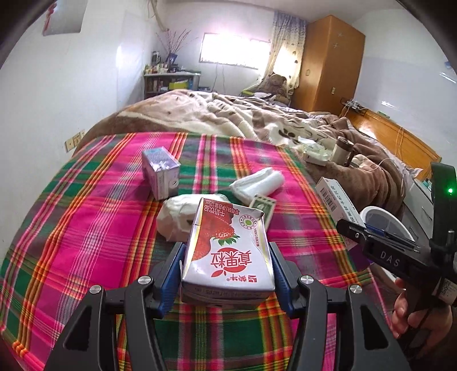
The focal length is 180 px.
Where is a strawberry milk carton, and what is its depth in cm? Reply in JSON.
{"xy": [228, 245], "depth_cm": 10.1}
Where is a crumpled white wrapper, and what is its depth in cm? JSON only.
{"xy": [177, 214], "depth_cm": 18.3}
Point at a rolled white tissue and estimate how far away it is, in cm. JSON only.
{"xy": [257, 181], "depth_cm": 28.4}
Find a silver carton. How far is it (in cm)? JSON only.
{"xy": [160, 171], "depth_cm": 21.2}
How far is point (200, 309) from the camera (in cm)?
14.2
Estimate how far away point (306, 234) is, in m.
0.235
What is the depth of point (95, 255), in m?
0.157
